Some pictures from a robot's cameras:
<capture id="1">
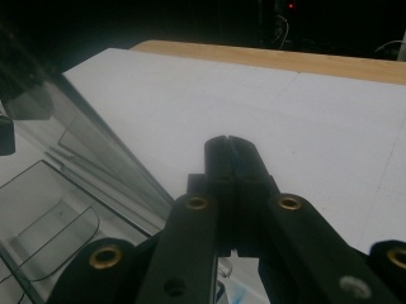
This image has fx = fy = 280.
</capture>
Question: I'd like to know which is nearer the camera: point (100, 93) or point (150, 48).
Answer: point (100, 93)

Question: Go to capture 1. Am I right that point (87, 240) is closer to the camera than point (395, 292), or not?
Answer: no

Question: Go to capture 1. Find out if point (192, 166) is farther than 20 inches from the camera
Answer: no

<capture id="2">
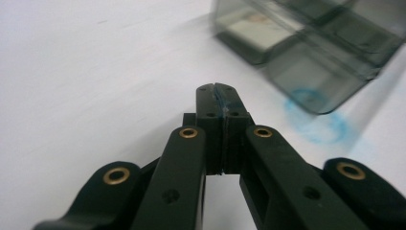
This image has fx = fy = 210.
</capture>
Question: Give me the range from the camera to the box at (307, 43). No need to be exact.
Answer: approximately 8 inches

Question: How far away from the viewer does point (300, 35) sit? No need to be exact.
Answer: approximately 8 inches

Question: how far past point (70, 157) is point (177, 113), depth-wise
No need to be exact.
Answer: approximately 1 inch

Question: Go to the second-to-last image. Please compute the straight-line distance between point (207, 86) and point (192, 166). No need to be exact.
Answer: approximately 6 inches

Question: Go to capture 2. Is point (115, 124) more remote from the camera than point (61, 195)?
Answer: yes

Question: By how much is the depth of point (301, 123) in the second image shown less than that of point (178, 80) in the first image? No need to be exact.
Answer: 9 inches

